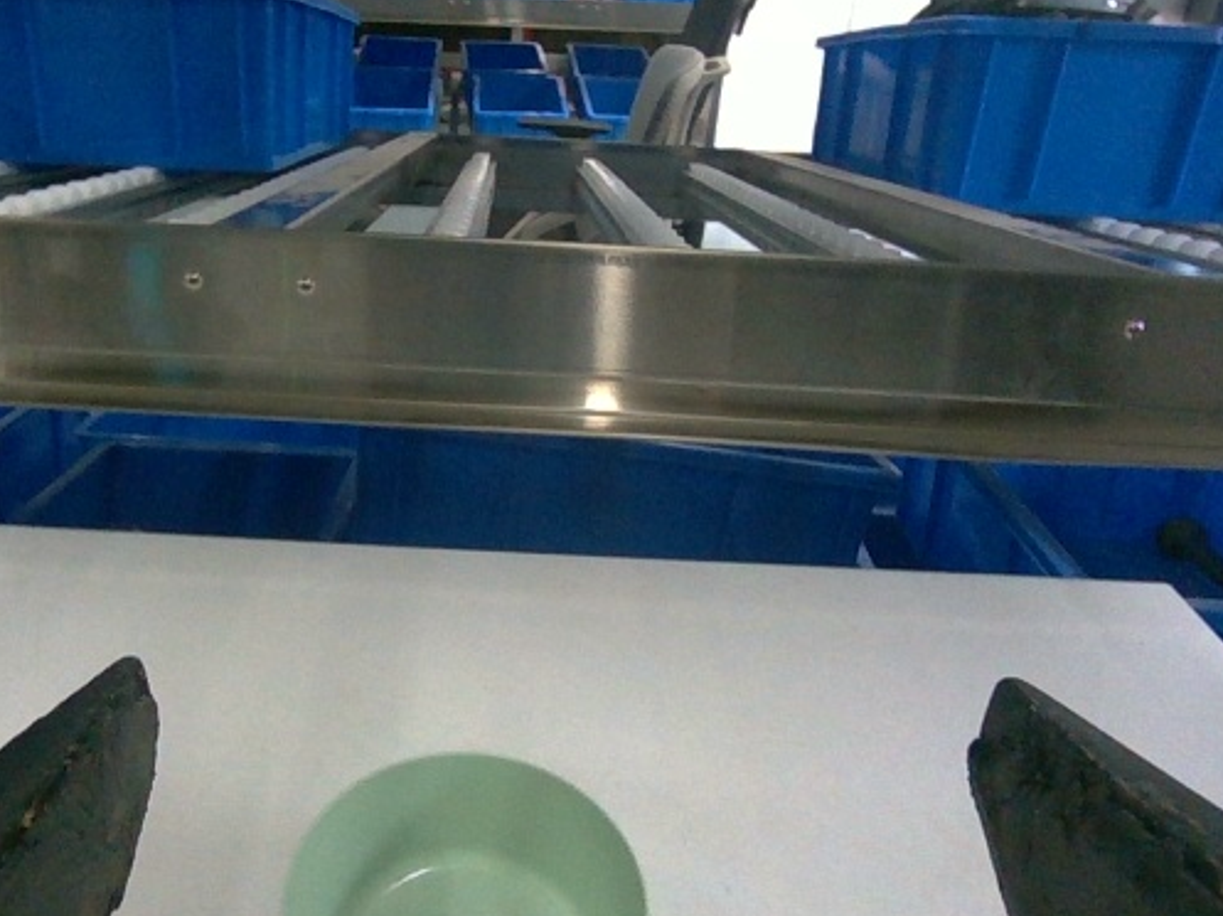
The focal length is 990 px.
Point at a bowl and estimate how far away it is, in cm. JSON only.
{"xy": [463, 899], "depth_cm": 37.1}
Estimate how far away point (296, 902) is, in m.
0.324
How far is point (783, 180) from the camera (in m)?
1.096
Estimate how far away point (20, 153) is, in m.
0.959
